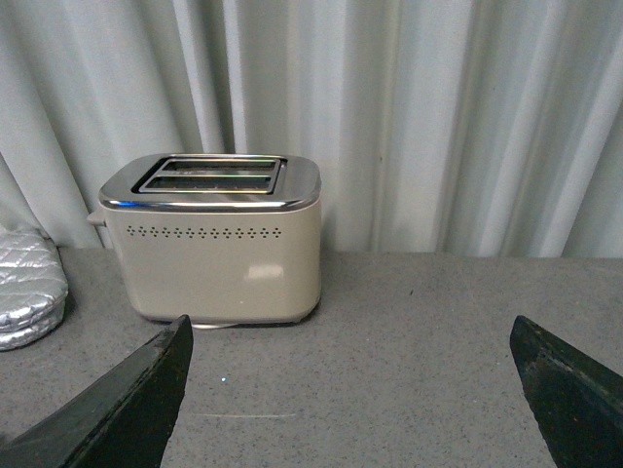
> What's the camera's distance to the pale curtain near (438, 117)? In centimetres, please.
54.8 cm
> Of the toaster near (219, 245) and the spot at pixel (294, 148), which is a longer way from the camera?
The spot at pixel (294, 148)
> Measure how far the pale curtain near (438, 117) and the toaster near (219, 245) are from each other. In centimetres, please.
35.5 cm
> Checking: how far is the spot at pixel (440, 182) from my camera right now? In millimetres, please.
595 mm
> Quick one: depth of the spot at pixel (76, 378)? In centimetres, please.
43.4 cm
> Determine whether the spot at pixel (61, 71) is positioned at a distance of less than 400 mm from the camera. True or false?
False
